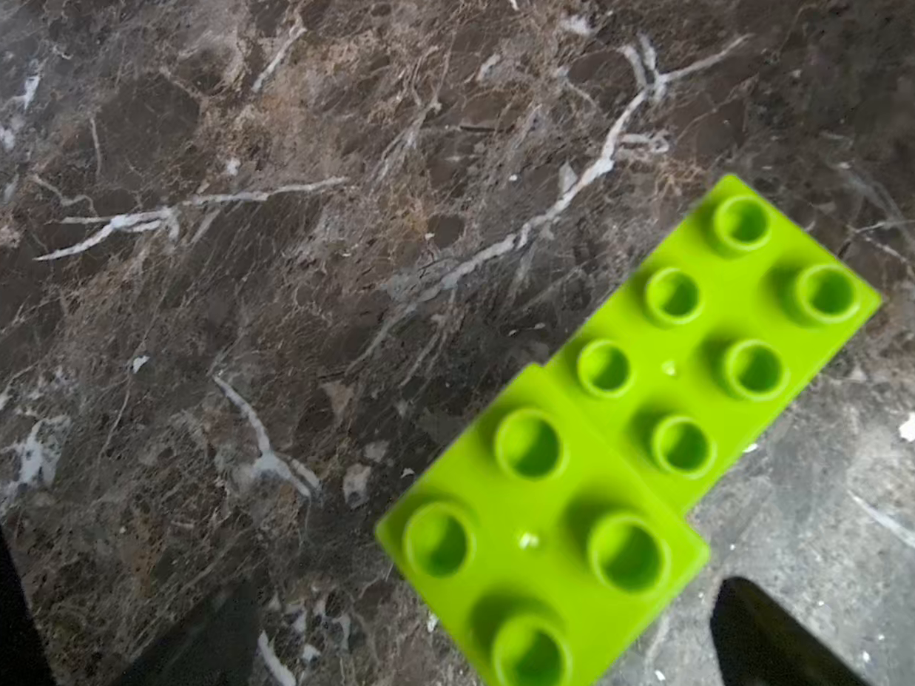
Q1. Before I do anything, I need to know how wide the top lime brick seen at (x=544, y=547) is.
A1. around 2.9 cm

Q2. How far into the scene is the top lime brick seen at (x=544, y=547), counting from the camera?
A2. around 6.1 cm

